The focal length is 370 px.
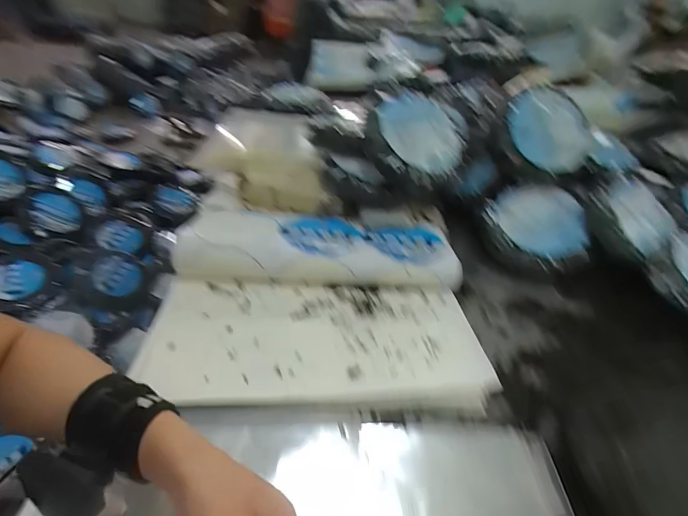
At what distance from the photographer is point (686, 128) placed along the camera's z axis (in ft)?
2.714

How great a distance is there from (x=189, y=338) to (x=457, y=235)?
1.967 ft

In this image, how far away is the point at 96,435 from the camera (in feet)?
0.926

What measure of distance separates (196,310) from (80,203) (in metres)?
1.074

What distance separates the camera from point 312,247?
0.569 metres

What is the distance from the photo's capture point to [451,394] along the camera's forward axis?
44.0 cm

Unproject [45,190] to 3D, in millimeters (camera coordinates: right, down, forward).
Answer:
(-995, -226, 1221)

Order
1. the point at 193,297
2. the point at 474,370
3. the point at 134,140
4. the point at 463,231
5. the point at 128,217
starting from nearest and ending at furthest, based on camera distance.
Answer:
the point at 474,370
the point at 193,297
the point at 463,231
the point at 128,217
the point at 134,140

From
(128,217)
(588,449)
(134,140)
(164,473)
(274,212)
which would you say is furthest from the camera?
(134,140)

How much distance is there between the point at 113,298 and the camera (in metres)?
1.130

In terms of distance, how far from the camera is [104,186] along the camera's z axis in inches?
52.92

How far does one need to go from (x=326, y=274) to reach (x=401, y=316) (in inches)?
5.17

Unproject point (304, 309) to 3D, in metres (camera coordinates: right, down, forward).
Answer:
(-0.058, 0.077, 0.543)

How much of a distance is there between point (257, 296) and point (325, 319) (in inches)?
4.44

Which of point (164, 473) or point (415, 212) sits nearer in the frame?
point (164, 473)

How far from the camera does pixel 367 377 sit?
45.8cm

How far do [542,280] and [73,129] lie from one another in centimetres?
254.7

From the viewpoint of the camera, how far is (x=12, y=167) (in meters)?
1.132

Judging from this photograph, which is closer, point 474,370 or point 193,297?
point 474,370

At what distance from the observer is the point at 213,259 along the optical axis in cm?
56.3

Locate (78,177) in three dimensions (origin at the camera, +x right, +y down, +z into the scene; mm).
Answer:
(-950, -289, 1308)

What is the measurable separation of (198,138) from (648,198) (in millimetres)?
2198
